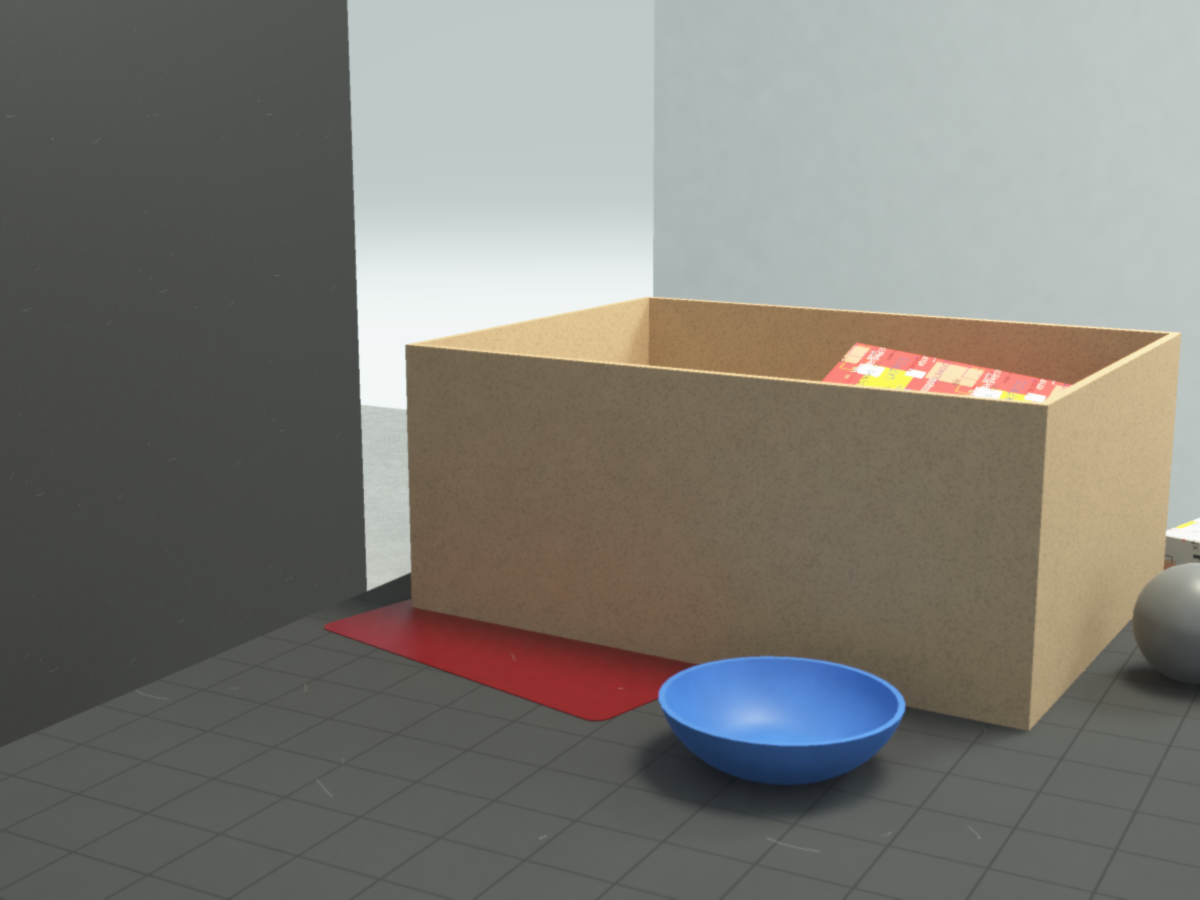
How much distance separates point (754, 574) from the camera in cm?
88.4

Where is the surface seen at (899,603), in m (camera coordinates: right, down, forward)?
(0.158, 0.081, 0.841)

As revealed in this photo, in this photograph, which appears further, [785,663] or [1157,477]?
[1157,477]

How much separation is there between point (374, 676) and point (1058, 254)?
12.828 ft

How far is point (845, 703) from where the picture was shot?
80.6 centimetres

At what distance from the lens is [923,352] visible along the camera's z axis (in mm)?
1119

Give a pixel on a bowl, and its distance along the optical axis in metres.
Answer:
[781,716], 0.815 metres

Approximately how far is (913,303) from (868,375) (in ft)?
13.462

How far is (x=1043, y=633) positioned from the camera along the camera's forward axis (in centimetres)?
82.0

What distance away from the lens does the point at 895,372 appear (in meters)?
1.023

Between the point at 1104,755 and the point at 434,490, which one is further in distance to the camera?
the point at 434,490

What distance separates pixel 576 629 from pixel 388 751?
191 millimetres

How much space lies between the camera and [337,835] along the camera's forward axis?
0.701 m

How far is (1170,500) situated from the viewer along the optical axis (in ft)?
13.880

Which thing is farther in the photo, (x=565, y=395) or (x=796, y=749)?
(x=565, y=395)

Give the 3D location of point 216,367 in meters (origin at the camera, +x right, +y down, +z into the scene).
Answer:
(-0.333, -0.072, 1.380)

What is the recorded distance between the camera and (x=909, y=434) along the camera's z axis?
2.693ft

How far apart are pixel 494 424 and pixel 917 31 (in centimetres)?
424.2
